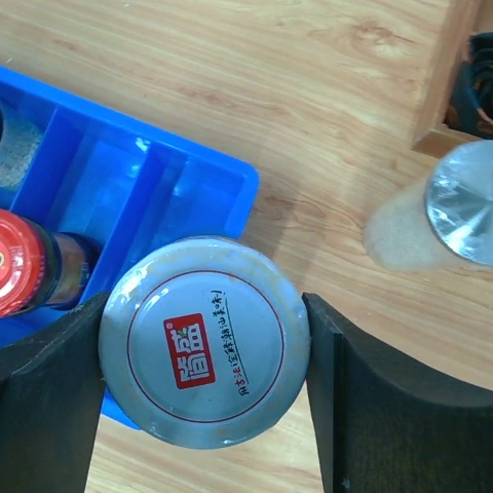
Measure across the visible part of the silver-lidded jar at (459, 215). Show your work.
Actual size ≈ 6.4 cm
Endpoints: (457, 146), (461, 266)
Apparent size = √((461 - 457)² + (266 - 146)²) = 120 px
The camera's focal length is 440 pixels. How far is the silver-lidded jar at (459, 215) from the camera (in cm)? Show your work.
Depth = focal length · actual size / apparent size = 440 · 6.4 / 120 = 23.5 cm
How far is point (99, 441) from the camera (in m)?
0.381
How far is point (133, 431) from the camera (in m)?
0.380
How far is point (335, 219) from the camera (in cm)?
39.0
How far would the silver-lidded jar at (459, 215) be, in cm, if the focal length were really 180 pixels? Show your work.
Depth = focal length · actual size / apparent size = 180 · 6.4 / 120 = 9.6 cm
